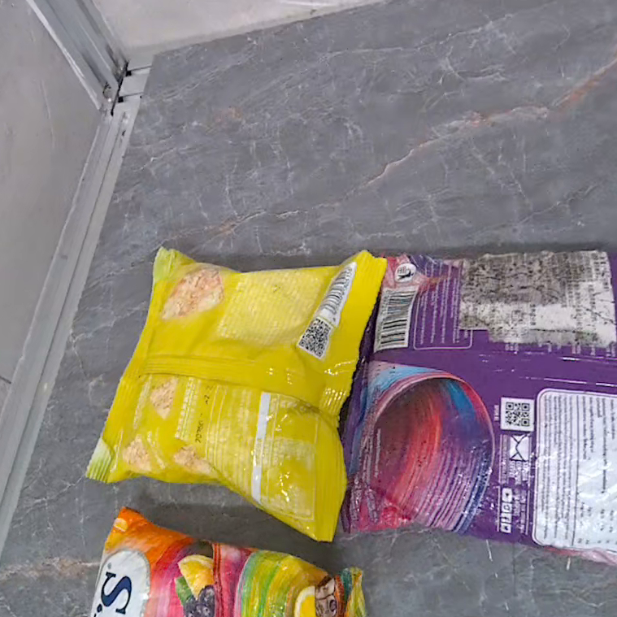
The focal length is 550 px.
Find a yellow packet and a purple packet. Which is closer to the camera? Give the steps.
Yellow packet: pixel (233, 387), depth ≈ 24.6 cm
Purple packet: pixel (542, 418), depth ≈ 21.3 cm
Compare the depths: 21.3 < 24.6
Closer to the camera: purple packet
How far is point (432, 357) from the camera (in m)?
0.239
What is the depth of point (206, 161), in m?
0.387
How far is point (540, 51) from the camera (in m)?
0.328
